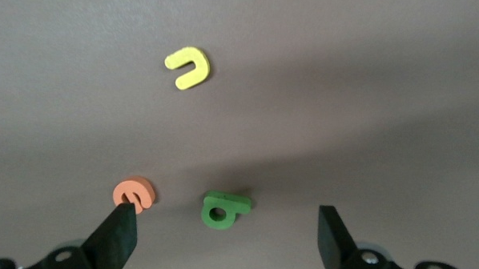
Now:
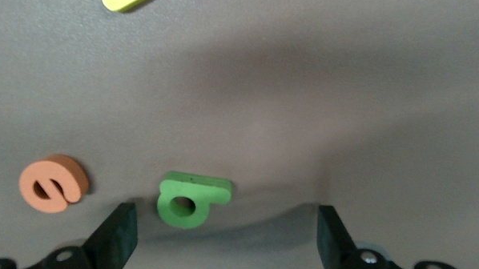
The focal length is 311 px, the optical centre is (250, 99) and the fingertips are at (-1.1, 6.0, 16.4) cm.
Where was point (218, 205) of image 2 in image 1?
[241, 214]
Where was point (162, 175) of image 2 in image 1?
[205, 193]
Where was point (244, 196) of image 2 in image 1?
[260, 208]
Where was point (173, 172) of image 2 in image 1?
[212, 191]
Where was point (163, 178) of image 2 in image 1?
[206, 195]
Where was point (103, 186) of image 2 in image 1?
[165, 198]
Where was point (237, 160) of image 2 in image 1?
[256, 184]
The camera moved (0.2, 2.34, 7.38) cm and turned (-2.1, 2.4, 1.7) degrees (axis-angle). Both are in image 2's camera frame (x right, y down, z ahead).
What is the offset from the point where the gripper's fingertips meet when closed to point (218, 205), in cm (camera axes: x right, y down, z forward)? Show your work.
Match in image 1: (241, 214)
Lens distortion: small
Without the rotation = (241, 214) rotated by (2.1, -2.4, -1.7) degrees = (231, 202)
Parallax in x = 231 - 218 = 13 px
Pixels from centre = 231 - 250 = -19 px
Depth = (focal length * move right - pixels from centre * move ahead) / parallax = (311 * 0.2 - (-19) * 7.38) / 13 = (62.2 - (-140.22)) / 13 = 202.42 / 13 = 15.6 cm
Right of the camera = (x - centre x) * depth / focal length = (218 - 250) * 15.6 / 311 = -1.6 cm
Down from the camera = (y - centre y) * depth / focal length = (205 - 99) * 15.6 / 311 = 5.3 cm
Offset = (right, down, depth) - fingertips = (-1.6, 5.3, 15.6) - (-1.1, 6.0, 16.4) = (-0.5, -0.7, -0.8) cm
Between the fingers? yes
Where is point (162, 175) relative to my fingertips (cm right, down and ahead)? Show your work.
Match in image 1: (205, 193)
Lens distortion: small
Without the rotation = (205, 193) rotated by (2.1, -2.4, -1.7) degrees = (195, 183)
Parallax in x = 195 - 162 = 33 px
Pixels from centre = 195 - 250 = -55 px
Depth = (focal length * move right - pixels from centre * move ahead) / parallax = (311 * 0.2 - (-55) * 7.38) / 33 = (62.2 - (-405.9)) / 33 = 468.1 / 33 = 14.2 cm
Right of the camera = (x - centre x) * depth / focal length = (162 - 250) * 14.2 / 311 = -4.0 cm
Down from the camera = (y - centre y) * depth / focal length = (175 - 99) * 14.2 / 311 = 3.5 cm
Offset = (right, down, depth) - fingertips = (-4.0, 3.5, 14.2) - (-1.1, 6.0, 16.4) = (-2.9, -2.5, -2.2) cm
Between the fingers? no
